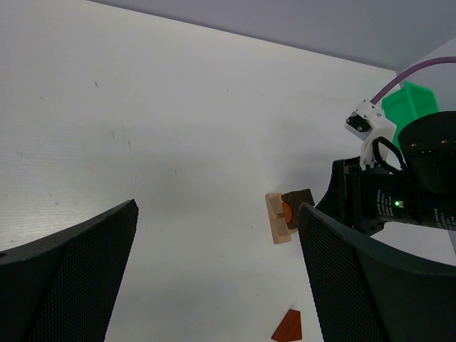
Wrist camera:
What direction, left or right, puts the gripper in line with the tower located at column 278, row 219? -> right
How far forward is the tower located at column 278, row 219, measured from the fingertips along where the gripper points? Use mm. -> 169
